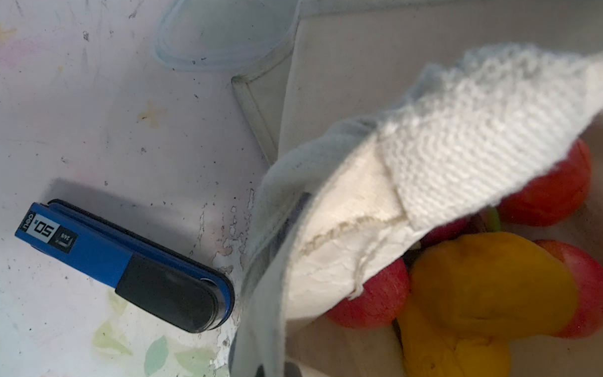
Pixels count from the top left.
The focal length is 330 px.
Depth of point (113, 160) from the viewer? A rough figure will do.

about 26 centimeters

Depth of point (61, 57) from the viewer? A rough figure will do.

about 26 centimeters

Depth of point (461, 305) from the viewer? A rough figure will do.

about 19 centimeters

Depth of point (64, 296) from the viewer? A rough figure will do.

about 24 centimeters

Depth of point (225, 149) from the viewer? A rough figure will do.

about 28 centimeters

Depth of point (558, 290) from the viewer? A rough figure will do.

about 18 centimeters

